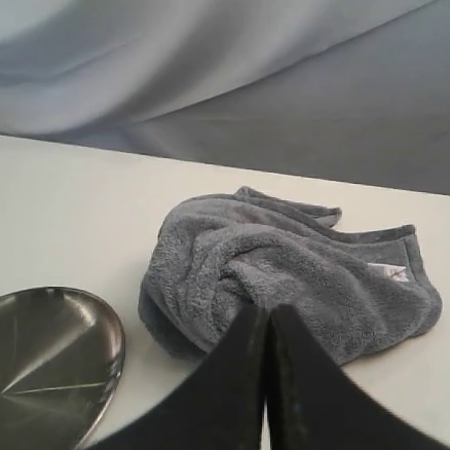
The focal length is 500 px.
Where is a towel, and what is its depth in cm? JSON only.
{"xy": [231, 252], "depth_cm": 44.4}
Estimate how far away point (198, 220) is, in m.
0.493
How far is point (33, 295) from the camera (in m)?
0.598
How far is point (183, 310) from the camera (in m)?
0.438
